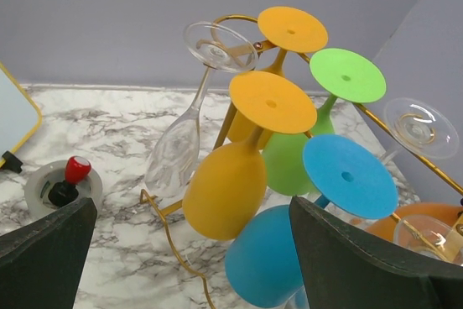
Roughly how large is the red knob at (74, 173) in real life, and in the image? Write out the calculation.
Actual size ≈ 4.4 cm
Endpoints: (70, 183), (83, 158)
Size in pixels = √((83 − 70)² + (183 − 158)²) = 28 px
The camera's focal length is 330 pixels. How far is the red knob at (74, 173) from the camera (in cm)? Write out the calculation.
Distance from the camera = focal length × actual size ÷ size in pixels = 330 × 4.4 ÷ 28 = 51.9 cm
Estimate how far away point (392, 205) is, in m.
0.226
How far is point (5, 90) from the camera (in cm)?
52.4
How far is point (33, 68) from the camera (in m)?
0.648
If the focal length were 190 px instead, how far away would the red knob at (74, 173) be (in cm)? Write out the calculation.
Distance from the camera = focal length × actual size ÷ size in pixels = 190 × 4.4 ÷ 28 = 29.9 cm
